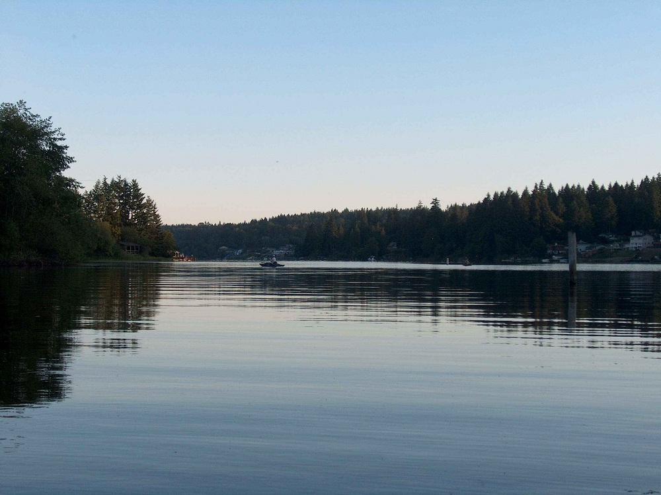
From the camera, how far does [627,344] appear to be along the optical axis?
1856 cm

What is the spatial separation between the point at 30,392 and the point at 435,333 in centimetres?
1248

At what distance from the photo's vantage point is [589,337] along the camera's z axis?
66.3 feet

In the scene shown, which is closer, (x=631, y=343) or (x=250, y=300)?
(x=631, y=343)

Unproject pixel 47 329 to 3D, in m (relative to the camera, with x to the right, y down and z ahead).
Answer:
(-8.17, 2.35, 20.23)

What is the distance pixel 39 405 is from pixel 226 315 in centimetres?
1601

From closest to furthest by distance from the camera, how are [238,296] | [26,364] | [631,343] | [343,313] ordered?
[26,364] → [631,343] → [343,313] → [238,296]

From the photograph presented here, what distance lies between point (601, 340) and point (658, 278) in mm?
53904

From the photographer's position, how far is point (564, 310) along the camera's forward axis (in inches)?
1177

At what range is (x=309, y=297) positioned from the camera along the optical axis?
37.8m

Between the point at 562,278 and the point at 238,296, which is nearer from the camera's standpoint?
the point at 238,296

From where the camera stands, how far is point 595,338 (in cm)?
1986

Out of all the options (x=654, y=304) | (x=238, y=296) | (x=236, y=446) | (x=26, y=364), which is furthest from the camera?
(x=238, y=296)

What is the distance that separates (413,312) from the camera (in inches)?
1105

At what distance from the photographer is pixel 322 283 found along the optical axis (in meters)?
56.2

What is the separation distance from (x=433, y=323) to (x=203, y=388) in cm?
1292

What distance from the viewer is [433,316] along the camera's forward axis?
26.5m

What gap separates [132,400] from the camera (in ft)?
36.4

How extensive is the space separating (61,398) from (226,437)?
11.6 ft

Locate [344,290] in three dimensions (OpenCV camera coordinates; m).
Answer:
(0.92, 2.77, 45.53)

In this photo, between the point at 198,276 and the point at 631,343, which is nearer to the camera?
the point at 631,343

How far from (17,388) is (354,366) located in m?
6.53

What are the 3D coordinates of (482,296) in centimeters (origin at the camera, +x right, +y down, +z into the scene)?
(861, 274, 3962)
